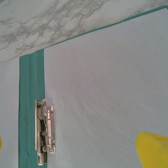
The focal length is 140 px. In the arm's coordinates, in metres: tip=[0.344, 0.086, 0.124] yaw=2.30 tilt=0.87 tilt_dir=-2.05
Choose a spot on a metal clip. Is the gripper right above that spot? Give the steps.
Metal clip: pixel (45, 131)
Spot straight below the gripper: (99, 138)
Gap right in the picture ≈ -0.084 m
Gap up in the picture ≈ 0.009 m
Picture right, in the arm's axes = (cos(yaw), sin(yaw)) = (cos(2.30), sin(2.30)) = (-0.666, 0.746)
Picture up, in the arm's axes = (-sin(yaw), cos(yaw)) = (-0.746, -0.666)
Move = gap right * picture right + gap up * picture up = -0.084 * (-0.666, 0.746) + 0.009 * (-0.746, -0.666) = (0.049, -0.069) m
Goal = tip + move = (0.344, 0.086) + (0.049, -0.069) = (0.393, 0.017) m
Length of the move = sqrt(0.049^2 + (-0.069)^2) = 0.085 m
Lined up (within 0.02 m)? 0.085 >= 0.02, so no
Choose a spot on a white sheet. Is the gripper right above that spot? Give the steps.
White sheet: pixel (106, 88)
Spot straight below the gripper: (99, 138)
Gap right in the picture ≈ 0.014 m
Gap up in the picture ≈ 0.070 m
Picture right, in the arm's axes = (cos(yaw), sin(yaw)) = (cos(2.30), sin(2.30)) = (-0.666, 0.746)
Picture up, in the arm's axes = (-sin(yaw), cos(yaw)) = (-0.746, -0.666)
Move = gap right * picture right + gap up * picture up = 0.014 * (-0.666, 0.746) + 0.070 * (-0.746, -0.666) = (-0.062, -0.036) m
Goal = tip + move = (0.344, 0.086) + (-0.062, -0.036) = (0.282, 0.050) m
Length of the move = sqrt((-0.062)^2 + (-0.036)^2) = 0.072 m
Lined up (within 0.02 m)? 0.072 >= 0.02, so no
